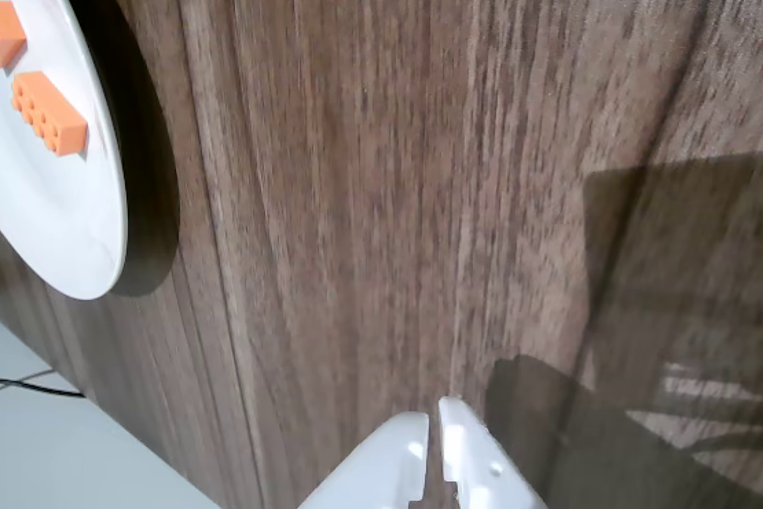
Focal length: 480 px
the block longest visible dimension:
4.3 cm
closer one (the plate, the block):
the block
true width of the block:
1.9 cm
